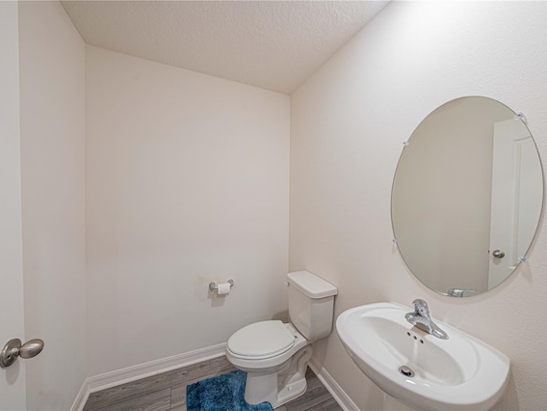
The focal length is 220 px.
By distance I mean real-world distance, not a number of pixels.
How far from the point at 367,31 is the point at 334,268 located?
1536mm

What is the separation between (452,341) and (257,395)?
48.6 inches

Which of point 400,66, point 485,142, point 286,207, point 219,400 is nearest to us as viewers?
point 485,142

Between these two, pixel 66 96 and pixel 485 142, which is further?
pixel 66 96

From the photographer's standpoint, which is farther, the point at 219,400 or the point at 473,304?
the point at 219,400

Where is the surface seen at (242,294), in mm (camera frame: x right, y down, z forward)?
(-288, 820, 2002)

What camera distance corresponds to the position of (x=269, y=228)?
211 centimetres

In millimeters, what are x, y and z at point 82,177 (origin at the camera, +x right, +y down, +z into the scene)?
(-1291, -192, 1468)

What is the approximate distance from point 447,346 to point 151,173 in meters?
1.98

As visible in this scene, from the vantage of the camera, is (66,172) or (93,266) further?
(93,266)

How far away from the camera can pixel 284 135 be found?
2154 millimetres

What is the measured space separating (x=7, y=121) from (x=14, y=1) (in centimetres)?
34

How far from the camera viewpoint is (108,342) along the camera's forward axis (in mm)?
1600

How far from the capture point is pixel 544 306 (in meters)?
0.70

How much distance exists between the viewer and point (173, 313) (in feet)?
5.84

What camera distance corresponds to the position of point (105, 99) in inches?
60.8

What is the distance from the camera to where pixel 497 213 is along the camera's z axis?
2.73 feet

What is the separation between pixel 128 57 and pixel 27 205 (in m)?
1.26

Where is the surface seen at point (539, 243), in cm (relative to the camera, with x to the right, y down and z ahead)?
(87, 12, 71)

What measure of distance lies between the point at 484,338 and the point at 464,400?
1.16ft

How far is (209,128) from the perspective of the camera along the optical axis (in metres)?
1.84

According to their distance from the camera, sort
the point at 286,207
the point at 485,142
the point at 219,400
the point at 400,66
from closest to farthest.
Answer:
the point at 485,142, the point at 400,66, the point at 219,400, the point at 286,207

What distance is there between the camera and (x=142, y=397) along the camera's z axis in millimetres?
1523
